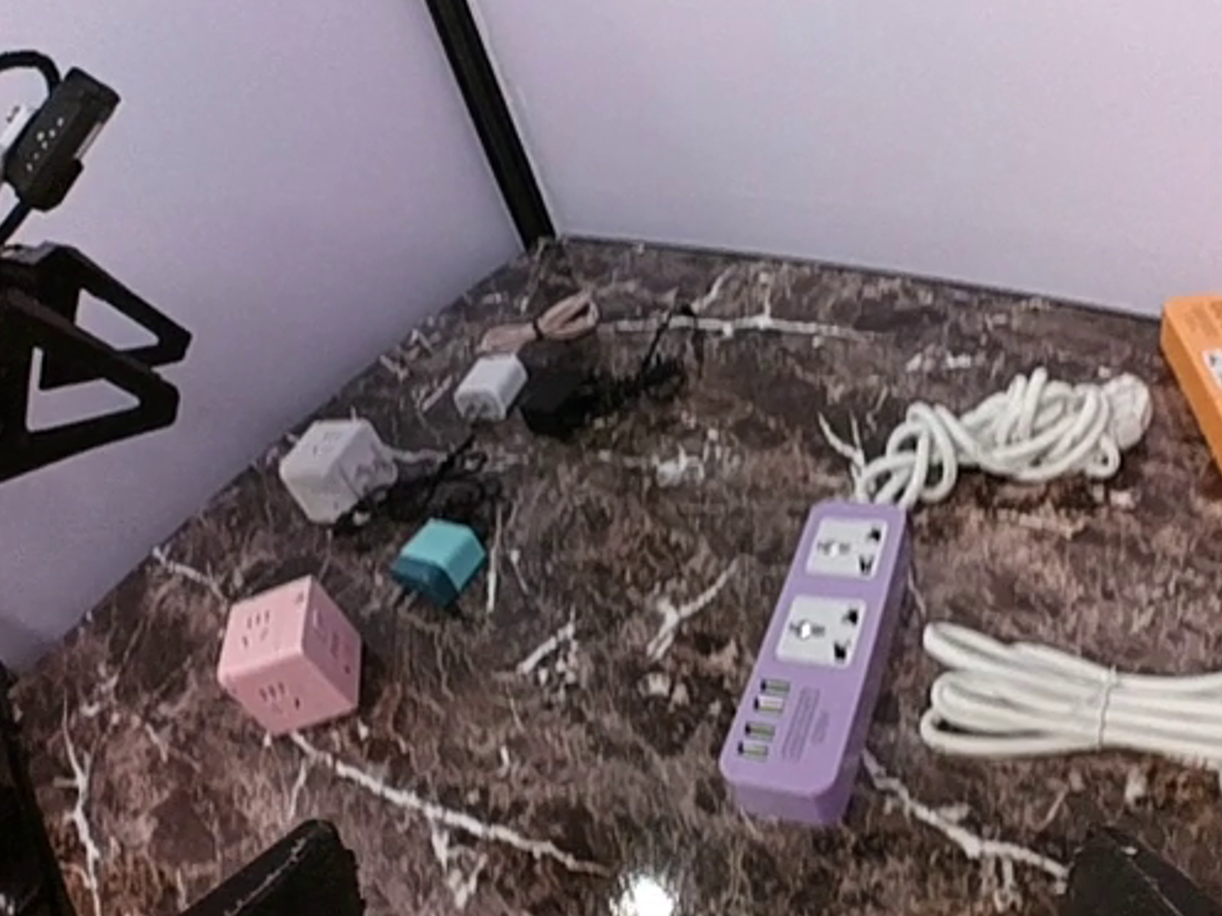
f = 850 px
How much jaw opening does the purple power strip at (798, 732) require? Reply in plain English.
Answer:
It's about 52 mm across.
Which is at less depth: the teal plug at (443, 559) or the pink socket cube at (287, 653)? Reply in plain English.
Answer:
The pink socket cube, by the look of it.
